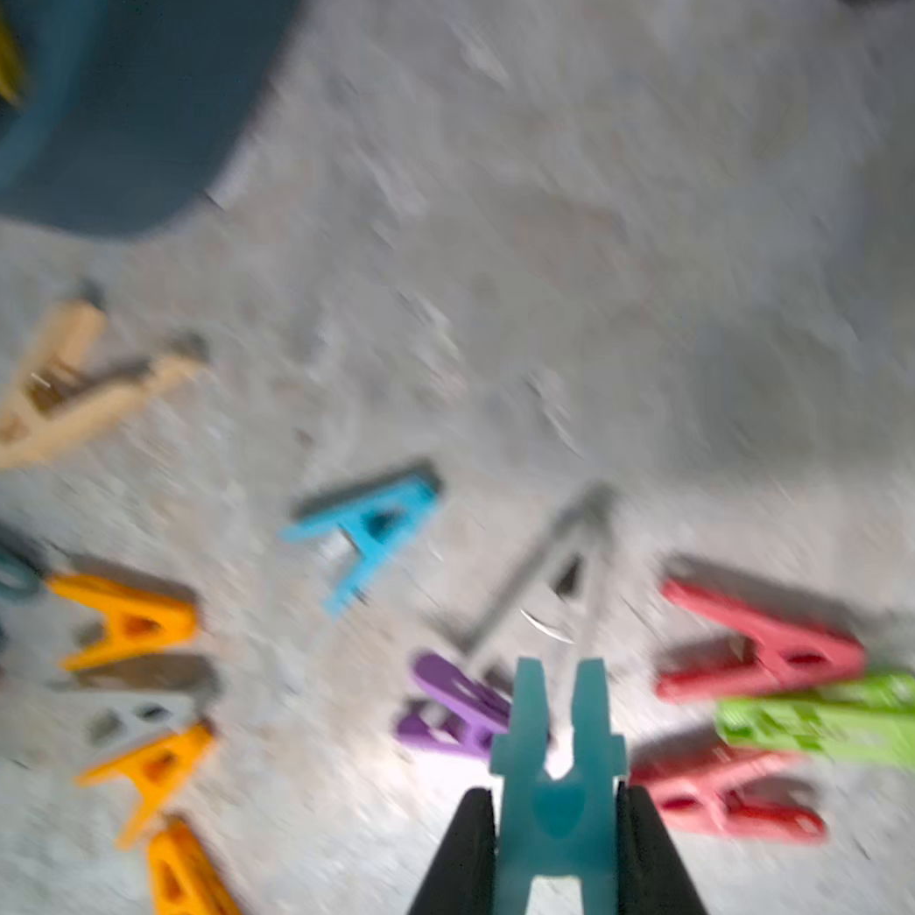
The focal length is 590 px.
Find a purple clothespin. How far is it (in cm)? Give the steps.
Pixel: (478, 709)
Edges: (445, 752), (466, 676)
Apparent size = sqrt((466 - 445)^2 + (752 - 676)^2) = 79 px
Physical size ≈ 2.5 cm
Distance from the camera = focal length * physical size / apparent size = 590 * 2.5 / 79 = 18.7 cm
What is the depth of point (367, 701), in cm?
19.1
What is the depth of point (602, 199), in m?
0.167
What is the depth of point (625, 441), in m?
0.172
